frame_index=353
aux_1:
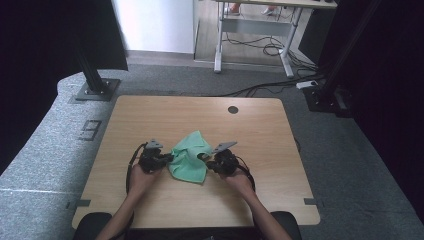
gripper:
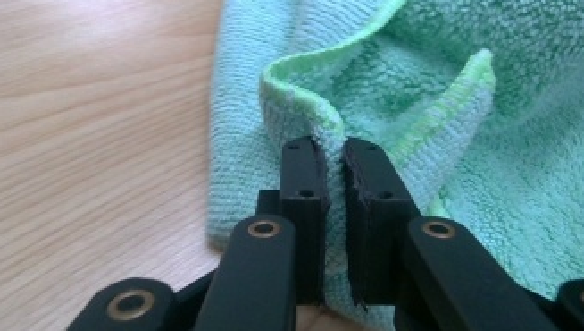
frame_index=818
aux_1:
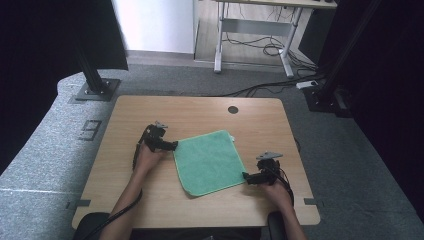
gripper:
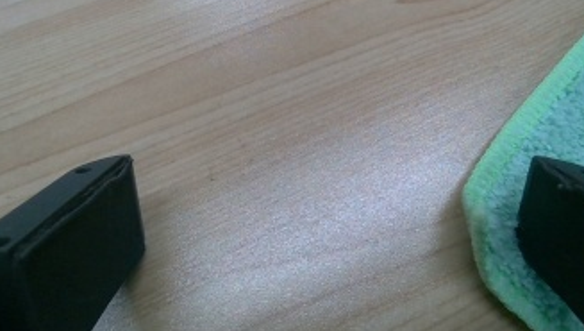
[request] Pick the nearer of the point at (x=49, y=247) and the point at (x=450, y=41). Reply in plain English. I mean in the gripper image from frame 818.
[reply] The point at (x=49, y=247) is closer.
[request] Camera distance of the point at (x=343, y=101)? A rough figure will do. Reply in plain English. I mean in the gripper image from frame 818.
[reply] 11 cm.
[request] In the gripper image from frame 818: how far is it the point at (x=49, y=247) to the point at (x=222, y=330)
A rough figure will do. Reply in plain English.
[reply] Around 4 cm, point to point.
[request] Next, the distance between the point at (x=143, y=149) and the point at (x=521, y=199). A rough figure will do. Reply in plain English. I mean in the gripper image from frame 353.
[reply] Around 13 cm, point to point.
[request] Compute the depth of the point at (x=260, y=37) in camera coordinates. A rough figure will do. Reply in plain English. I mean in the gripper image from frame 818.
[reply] 12 cm, roughly.
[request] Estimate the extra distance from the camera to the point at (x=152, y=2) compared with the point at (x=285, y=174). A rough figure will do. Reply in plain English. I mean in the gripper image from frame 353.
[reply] The gap is 8 cm.
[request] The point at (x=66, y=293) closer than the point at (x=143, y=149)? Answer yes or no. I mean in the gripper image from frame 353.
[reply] yes
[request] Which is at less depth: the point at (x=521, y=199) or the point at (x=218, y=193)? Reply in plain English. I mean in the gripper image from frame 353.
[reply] That's the point at (x=218, y=193).
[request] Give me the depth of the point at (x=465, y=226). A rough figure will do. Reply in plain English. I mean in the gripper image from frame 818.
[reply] Approximately 9 cm.
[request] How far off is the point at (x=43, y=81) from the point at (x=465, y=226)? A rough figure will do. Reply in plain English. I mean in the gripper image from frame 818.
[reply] Approximately 13 cm.
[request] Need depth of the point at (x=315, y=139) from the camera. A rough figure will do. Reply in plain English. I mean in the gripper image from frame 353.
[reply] Roughly 11 cm.
